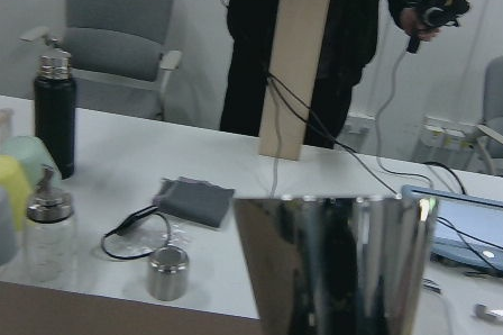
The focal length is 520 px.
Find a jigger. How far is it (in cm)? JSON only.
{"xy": [335, 263], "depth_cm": 18.2}
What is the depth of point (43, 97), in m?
0.861
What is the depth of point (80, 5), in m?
2.179
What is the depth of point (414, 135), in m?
2.657
